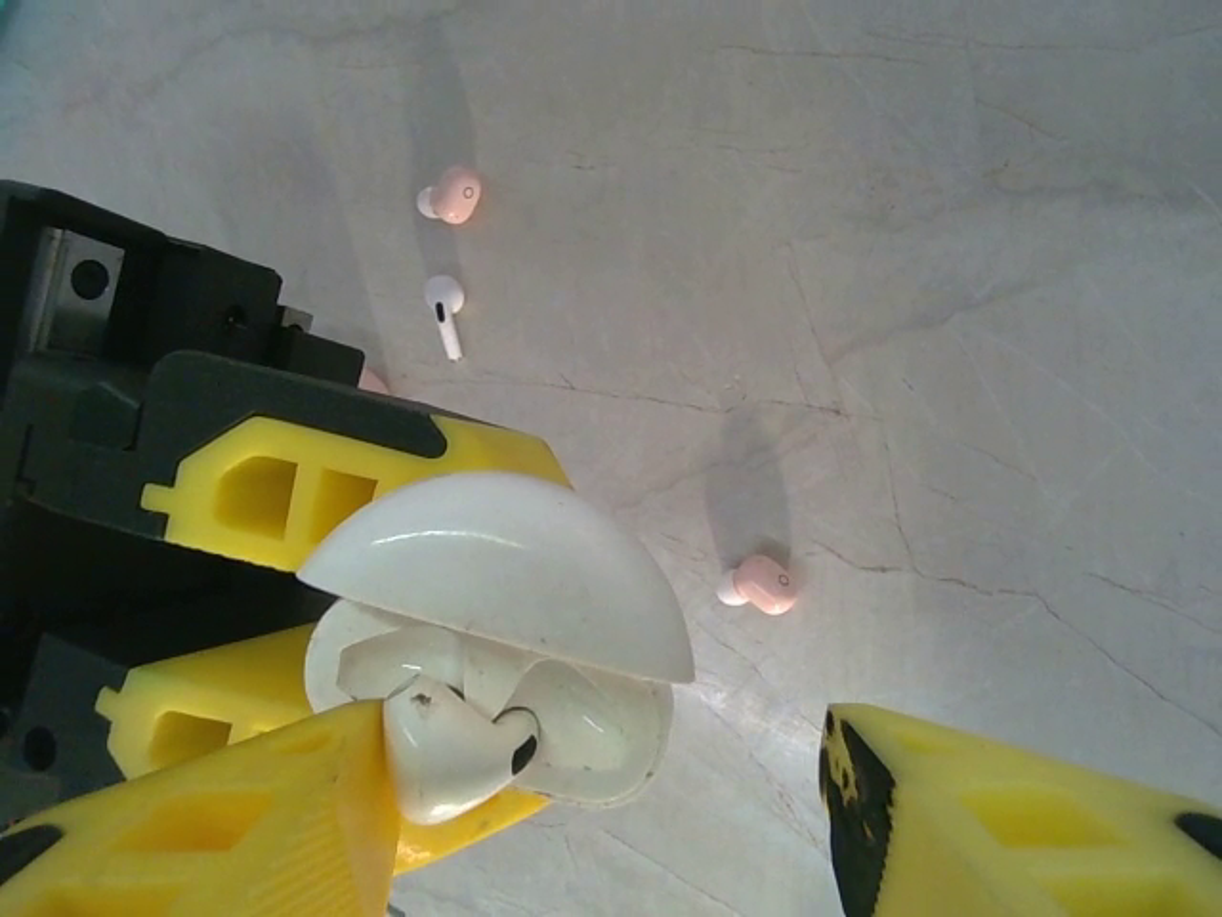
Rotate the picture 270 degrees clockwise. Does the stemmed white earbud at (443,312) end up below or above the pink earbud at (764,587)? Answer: below
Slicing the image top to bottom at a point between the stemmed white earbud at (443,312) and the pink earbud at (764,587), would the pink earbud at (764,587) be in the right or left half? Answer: right
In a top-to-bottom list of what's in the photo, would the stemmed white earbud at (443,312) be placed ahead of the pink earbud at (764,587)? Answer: yes
